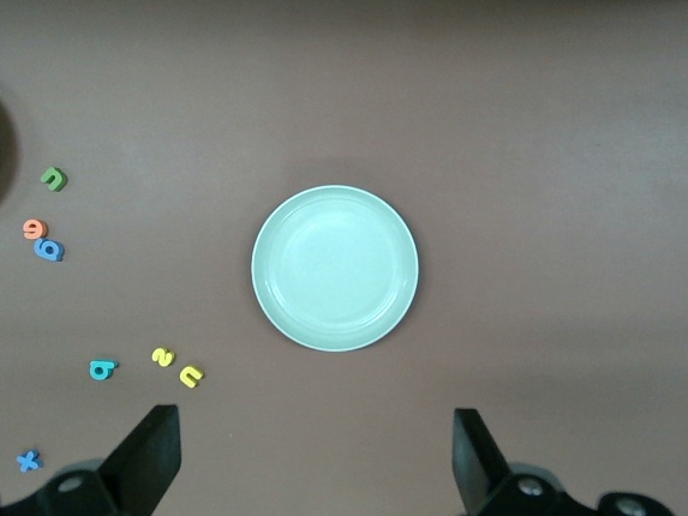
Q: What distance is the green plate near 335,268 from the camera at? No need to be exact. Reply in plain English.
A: Roughly 0.57 meters.
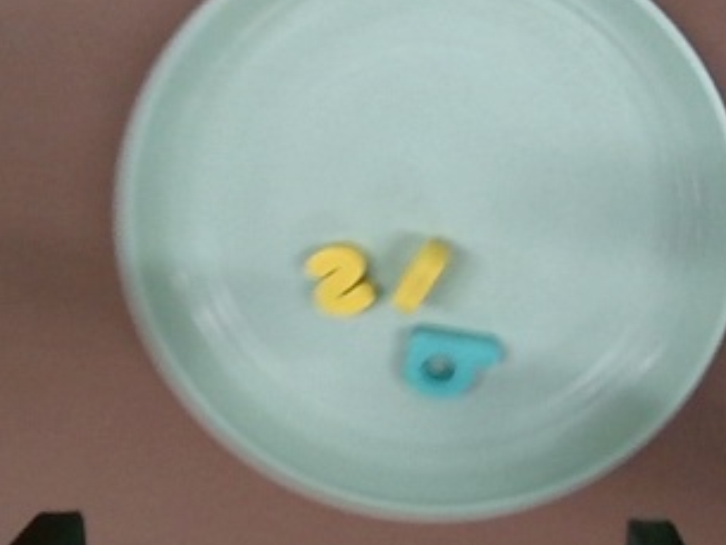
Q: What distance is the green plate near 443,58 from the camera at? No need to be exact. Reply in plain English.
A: Roughly 0.29 meters.
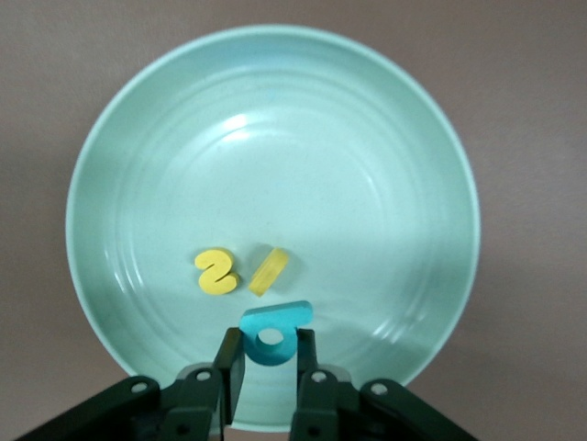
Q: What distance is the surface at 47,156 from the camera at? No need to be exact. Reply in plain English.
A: Roughly 0.19 meters.
